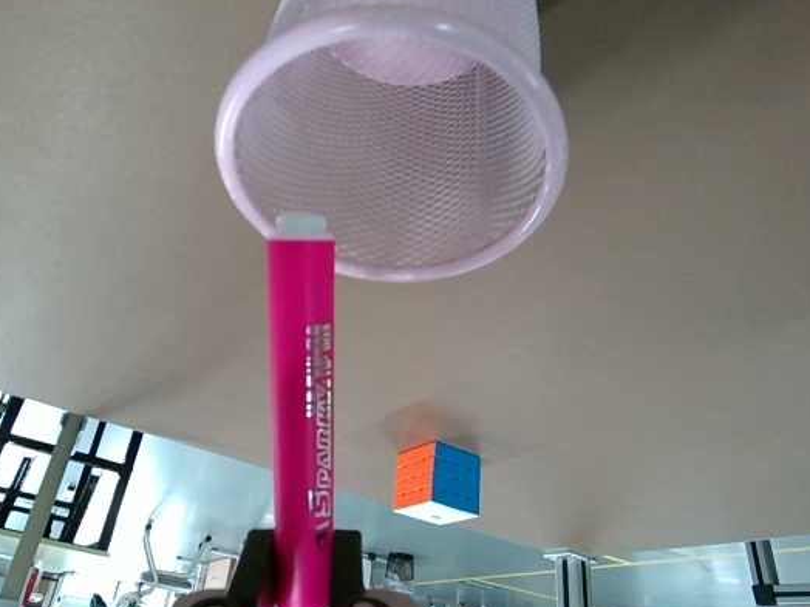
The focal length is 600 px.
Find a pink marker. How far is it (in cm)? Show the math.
Pixel: (303, 423)
Endpoints: (272, 458), (333, 458)
Span in pixels = 333 - 272 = 61 px
Actual span: about 1.3 cm
Depth = focal length * actual span / span in pixels = 600 * 1.3 / 61 = 12.8 cm
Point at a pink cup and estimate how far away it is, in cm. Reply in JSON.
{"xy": [393, 147], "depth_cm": 21.0}
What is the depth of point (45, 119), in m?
0.271
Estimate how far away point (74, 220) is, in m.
0.334
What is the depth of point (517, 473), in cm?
61.8
